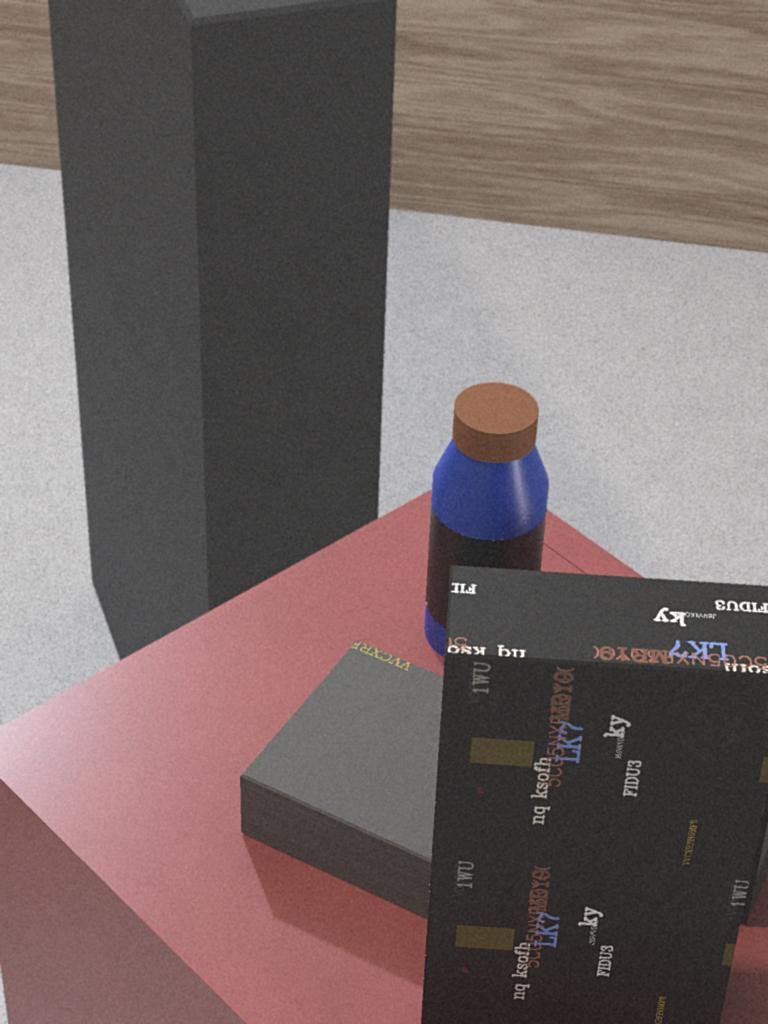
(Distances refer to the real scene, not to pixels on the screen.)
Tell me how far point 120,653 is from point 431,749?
184.6cm

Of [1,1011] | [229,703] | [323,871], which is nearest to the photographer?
[323,871]

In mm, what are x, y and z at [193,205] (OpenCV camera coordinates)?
(-149, -239, 1712)

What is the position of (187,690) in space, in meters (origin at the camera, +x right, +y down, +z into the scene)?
(-0.073, 0.066, 0.813)

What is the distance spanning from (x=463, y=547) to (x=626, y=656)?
0.21 metres

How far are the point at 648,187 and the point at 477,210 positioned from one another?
0.863ft

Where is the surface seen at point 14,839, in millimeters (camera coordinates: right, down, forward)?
(-133, 118, 792)

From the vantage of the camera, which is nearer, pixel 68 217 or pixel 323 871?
pixel 323 871

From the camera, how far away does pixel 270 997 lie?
2.320ft

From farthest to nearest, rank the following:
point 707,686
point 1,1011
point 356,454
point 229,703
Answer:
point 1,1011 > point 356,454 > point 229,703 > point 707,686

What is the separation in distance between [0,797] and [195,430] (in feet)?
3.63

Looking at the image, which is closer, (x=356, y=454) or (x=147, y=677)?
(x=147, y=677)

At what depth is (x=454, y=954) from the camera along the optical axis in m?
0.67

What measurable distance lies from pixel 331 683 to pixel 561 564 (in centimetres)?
13.8

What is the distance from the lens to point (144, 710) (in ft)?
2.64

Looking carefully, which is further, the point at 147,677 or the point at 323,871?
the point at 147,677

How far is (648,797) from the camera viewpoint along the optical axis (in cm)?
61.8

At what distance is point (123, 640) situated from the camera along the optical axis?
2.52 m

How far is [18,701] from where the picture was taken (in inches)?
99.68

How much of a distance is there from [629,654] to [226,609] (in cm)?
28.8

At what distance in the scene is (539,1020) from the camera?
0.69 meters

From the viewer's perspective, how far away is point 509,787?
619mm

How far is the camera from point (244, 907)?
2.414 feet
